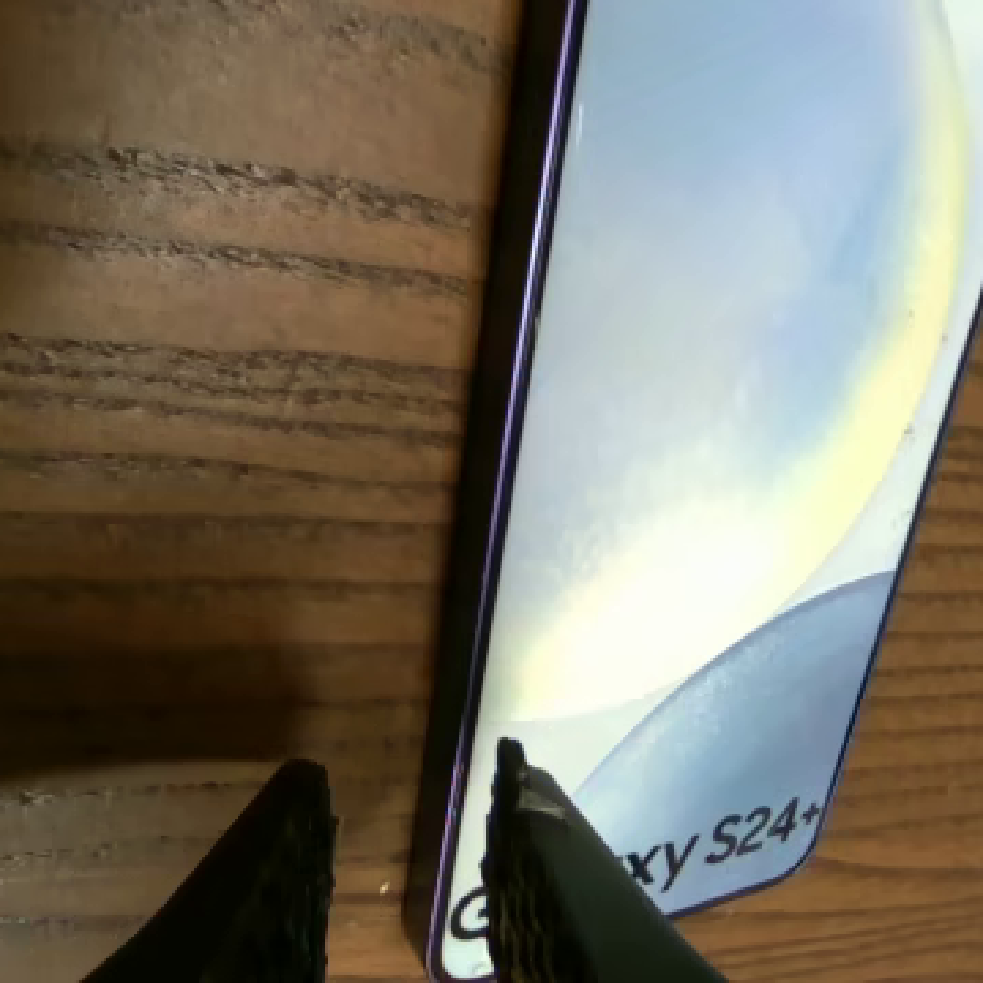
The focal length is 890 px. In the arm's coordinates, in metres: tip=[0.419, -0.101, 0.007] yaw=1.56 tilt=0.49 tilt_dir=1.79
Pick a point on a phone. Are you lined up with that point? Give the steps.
Phone: at (771, 148)
Going straight down, the gripper lands at: (361, 735)
Offset right in the image ≈ 0.045 m
Offset up in the image ≈ 0.066 m
Image right, in the arm's axes = (cos(yaw), sin(yaw)) = (cos(1.56), sin(1.56)) = (0.011, 1.000)
Image up, in the arm's axes = (-sin(yaw), cos(yaw)) = (-1.000, 0.011)
Move = offset right × image right + offset up × image up = 0.045 × (0.011, 1.000) + 0.066 × (-1.000, 0.011) = (-0.066, 0.046) m
New position = tip + move = (0.419, -0.101) + (-0.066, 0.046) = (0.353, -0.055) m
Distance to move = √((-0.066)² + 0.046²) = 0.080 m
Lined up (within 0.02 m)? 0.080 ≥ 0.02, so no
